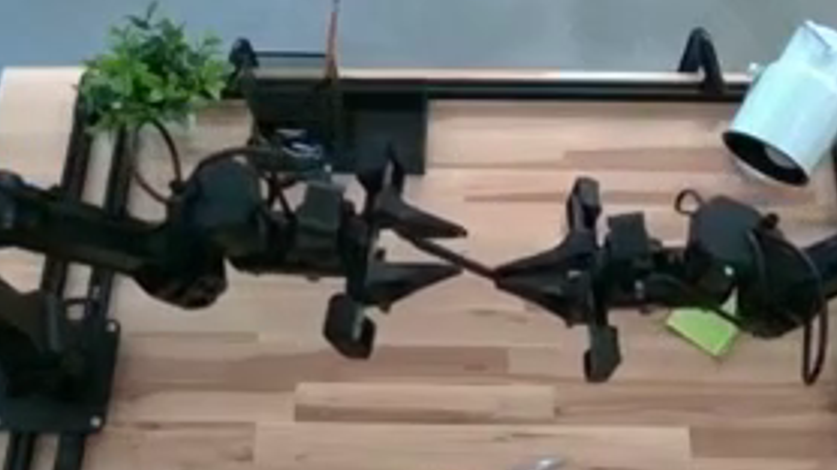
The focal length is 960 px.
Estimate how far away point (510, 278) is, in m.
0.84
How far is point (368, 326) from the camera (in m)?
0.83
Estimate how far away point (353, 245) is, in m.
0.83
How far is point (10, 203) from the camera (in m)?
0.71
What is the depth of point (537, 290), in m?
0.85
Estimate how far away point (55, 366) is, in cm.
92.1
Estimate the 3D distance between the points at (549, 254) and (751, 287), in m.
0.18
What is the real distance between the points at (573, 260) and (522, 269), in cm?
4.7
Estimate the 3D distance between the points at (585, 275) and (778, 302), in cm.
16.7
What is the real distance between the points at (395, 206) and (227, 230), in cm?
14.3
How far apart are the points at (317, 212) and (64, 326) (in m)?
0.34
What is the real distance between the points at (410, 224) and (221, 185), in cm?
16.2
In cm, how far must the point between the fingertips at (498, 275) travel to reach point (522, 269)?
2.2
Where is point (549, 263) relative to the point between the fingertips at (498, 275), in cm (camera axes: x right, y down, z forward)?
4.5, -1.1, -0.2
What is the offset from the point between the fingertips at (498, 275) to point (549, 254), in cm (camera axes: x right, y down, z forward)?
4.6, -1.9, 0.2
